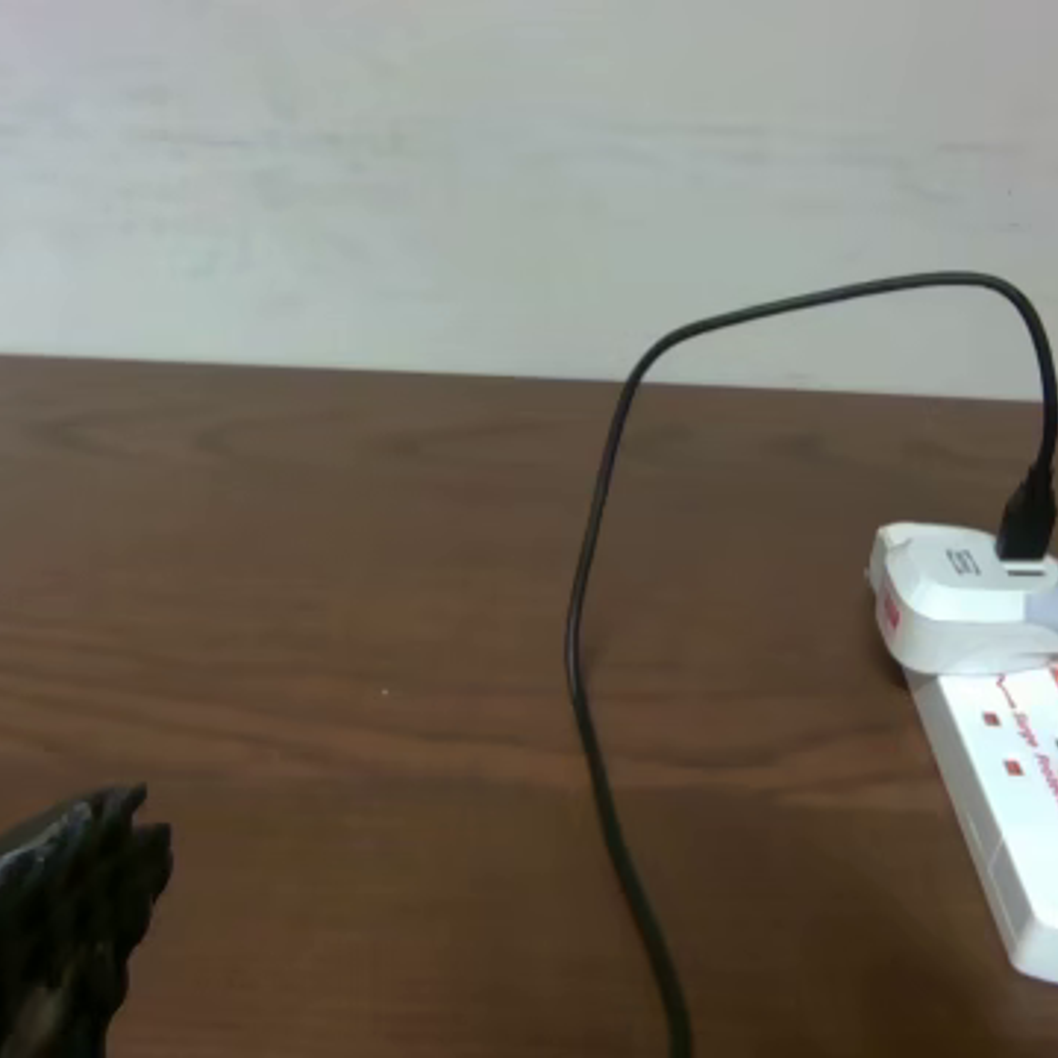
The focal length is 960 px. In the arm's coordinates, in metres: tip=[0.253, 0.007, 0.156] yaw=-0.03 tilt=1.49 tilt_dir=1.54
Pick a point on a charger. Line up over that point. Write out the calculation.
Charger: at (956, 601)
Where the gripper would land: below the picture
Offset right in the picture ≈ 0.120 m
Offset up in the picture ≈ 0.204 m
Picture right, in the arm's axes = (cos(yaw), sin(yaw)) = (cos(-0.03), sin(-0.03)) = (1.000, -0.030)
Picture up, in the arm's axes = (-sin(yaw), cos(yaw)) = (0.030, 1.000)
Move = offset right × picture right + offset up × picture up = 0.120 × (1.000, -0.030) + 0.204 × (0.030, 1.000) = (0.126, 0.200) m
Target = tip + move = (0.253, 0.007) + (0.126, 0.200) = (0.379, 0.207) m
Distance to move = √(0.126² + 0.200²) = 0.236 m
Lined up before moving (within 0.02 m)? 0.236 ≥ 0.02, so no
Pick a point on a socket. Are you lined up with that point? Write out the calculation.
Socket: at (1035, 794)
Where the gripper would land: below the picture
Offset right in the picture ≈ 0.133 m
Offset up in the picture ≈ 0.147 m
Picture right, in the arm's axes = (cos(yaw), sin(yaw)) = (cos(-0.03), sin(-0.03)) = (1.000, -0.030)
Picture up, in the arm's axes = (-sin(yaw), cos(yaw)) = (0.030, 1.000)
Move = offset right × picture right + offset up × picture up = 0.133 × (1.000, -0.030) + 0.147 × (0.030, 1.000) = (0.137, 0.143) m
Target = tip + move = (0.253, 0.007) + (0.137, 0.143) = (0.390, 0.150) m
Distance to move = √(0.137² + 0.143²) = 0.198 m
Lined up (within 0.02 m)? 0.198 ≥ 0.02, so no
